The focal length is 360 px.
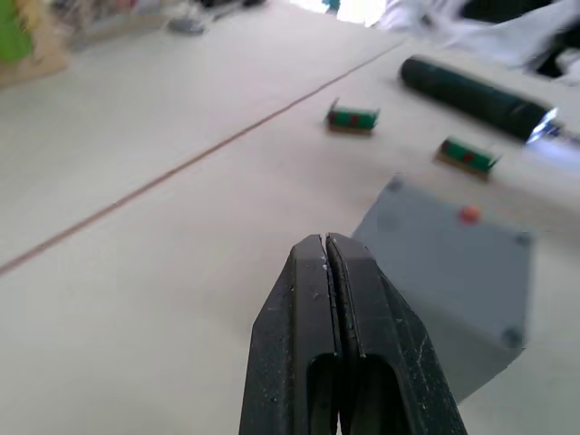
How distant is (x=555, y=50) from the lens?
886 millimetres

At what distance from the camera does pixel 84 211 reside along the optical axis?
0.732ft

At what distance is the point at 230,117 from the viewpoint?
0.333 metres

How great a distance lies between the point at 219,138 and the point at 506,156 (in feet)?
0.910

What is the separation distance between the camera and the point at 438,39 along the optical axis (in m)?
0.935

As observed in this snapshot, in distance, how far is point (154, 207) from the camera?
0.767 ft

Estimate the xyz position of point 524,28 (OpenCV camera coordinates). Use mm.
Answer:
(582, -468, 885)

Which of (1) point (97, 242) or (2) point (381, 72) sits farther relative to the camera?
(2) point (381, 72)

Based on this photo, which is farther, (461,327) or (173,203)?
(173,203)

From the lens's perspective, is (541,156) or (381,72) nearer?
(541,156)

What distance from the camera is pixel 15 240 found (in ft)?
0.658

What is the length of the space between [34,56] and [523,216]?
450mm

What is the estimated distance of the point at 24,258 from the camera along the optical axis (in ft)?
0.635

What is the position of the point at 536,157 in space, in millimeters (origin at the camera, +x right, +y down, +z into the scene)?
(249, -60, 359)

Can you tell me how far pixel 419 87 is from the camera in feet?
1.395

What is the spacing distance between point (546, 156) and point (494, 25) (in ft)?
2.373

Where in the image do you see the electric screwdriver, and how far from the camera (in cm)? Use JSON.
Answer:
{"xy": [480, 99], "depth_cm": 38.5}

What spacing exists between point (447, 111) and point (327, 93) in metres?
0.140
